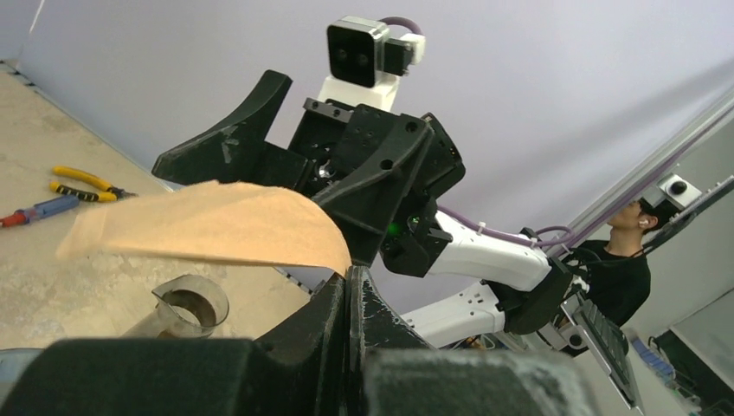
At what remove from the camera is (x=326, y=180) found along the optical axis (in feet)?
0.919

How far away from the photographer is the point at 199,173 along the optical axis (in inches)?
9.02

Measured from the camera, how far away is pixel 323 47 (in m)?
0.662

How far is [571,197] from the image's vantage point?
73.3 cm

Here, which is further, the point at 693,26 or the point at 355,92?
the point at 693,26

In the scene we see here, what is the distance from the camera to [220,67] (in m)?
0.687

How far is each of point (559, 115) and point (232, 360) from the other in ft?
2.497

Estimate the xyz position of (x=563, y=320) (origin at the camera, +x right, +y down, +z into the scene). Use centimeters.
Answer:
(35.3, 20.1, 68.2)

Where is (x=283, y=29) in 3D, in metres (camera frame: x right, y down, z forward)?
(-0.159, -0.323, 0.655)

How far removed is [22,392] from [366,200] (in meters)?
0.202

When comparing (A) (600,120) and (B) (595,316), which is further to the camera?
(B) (595,316)

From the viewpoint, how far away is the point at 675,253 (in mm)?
2697

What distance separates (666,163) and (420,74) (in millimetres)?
480

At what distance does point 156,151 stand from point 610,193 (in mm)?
911

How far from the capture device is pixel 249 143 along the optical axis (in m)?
0.263

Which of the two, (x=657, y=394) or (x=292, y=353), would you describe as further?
(x=657, y=394)

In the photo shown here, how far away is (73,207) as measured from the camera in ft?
1.785
